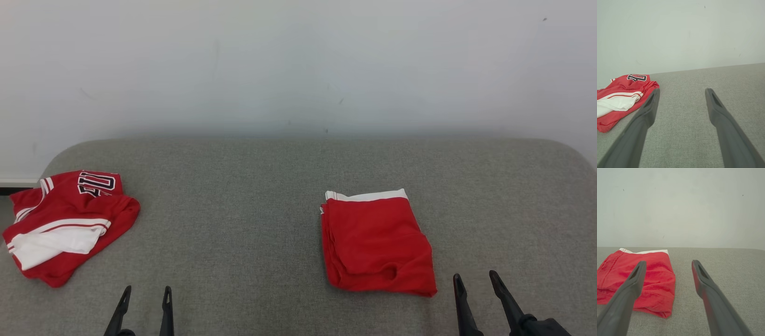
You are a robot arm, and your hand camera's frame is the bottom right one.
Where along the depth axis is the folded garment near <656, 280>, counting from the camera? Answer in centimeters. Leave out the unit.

23.5

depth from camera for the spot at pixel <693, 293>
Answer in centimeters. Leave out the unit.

24.7

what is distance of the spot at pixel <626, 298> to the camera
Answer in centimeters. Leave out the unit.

6.9

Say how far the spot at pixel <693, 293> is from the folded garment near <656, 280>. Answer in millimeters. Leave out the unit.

85

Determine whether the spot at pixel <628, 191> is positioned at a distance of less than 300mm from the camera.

No

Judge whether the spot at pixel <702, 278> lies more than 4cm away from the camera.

Yes

